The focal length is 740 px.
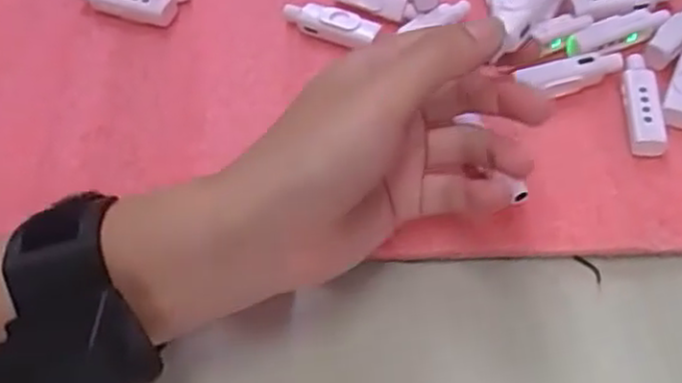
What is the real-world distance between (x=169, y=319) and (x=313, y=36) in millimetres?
185

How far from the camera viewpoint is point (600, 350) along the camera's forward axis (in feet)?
0.998

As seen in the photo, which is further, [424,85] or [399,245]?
[399,245]

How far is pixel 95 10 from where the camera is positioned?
0.418 metres

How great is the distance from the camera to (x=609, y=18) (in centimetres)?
37.3

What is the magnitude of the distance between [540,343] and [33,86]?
0.932 feet

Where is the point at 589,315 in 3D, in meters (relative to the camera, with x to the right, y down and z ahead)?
(0.106, 0.053, 0.312)

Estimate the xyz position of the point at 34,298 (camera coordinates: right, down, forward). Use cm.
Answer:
(-10.2, 3.5, 26.1)

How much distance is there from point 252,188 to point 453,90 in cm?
9.4

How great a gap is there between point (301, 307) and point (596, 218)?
13.4 cm

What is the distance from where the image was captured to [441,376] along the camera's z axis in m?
0.307

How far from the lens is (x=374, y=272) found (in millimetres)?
327

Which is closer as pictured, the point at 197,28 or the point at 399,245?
the point at 399,245

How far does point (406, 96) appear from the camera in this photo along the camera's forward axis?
0.253m

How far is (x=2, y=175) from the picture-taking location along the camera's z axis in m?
0.367

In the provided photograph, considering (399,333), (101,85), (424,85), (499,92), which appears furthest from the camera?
(101,85)

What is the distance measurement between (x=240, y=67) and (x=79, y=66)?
0.084 meters

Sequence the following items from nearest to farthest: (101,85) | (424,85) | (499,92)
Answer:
(424,85)
(499,92)
(101,85)

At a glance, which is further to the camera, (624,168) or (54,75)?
(54,75)

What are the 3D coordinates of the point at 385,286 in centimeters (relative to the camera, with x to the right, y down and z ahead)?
(2.0, 4.1, 32.4)

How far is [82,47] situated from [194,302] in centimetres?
20.1

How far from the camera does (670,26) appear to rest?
0.367 metres

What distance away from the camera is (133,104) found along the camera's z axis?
0.389m
